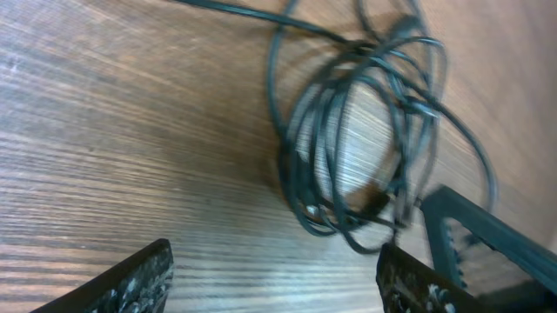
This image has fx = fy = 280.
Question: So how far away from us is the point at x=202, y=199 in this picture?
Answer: I'd say 13.8 cm.

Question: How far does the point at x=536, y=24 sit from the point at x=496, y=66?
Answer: Straight line: 9.0 cm.

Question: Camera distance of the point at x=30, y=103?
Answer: 9.5 cm from the camera.

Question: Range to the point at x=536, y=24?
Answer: Estimated at 30.9 cm.

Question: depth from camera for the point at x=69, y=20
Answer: Around 9.5 cm.

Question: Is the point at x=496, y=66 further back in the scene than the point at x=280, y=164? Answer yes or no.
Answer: Yes

